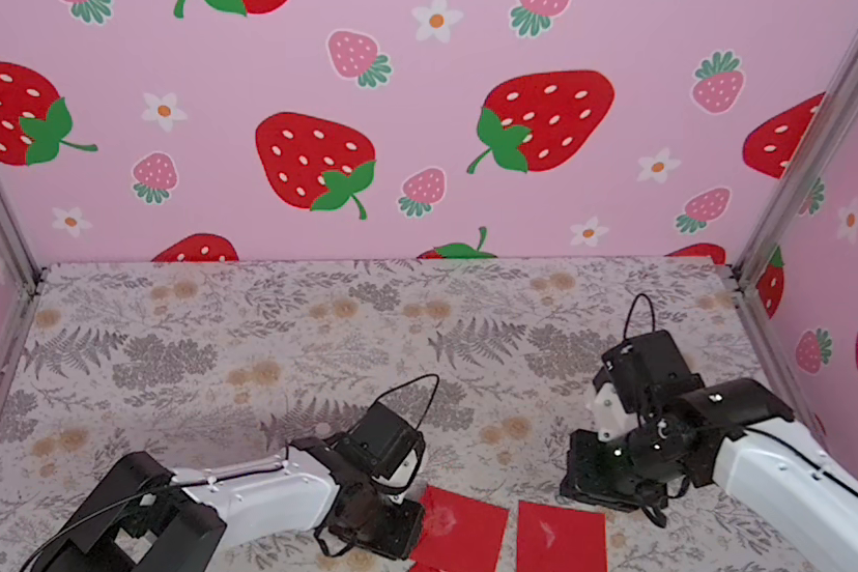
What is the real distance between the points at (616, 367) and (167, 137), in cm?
71.1
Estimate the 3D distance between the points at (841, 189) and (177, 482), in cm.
102.3
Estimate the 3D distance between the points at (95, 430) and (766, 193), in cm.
106.1
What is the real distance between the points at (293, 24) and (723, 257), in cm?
81.1
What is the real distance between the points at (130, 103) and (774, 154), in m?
0.93
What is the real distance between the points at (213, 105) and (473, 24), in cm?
36.6
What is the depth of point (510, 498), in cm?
98.1
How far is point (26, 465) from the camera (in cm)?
101.4
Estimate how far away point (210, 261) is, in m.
1.25
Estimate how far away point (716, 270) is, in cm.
125.0
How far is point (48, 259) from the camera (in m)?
1.25
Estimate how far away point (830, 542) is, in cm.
49.9
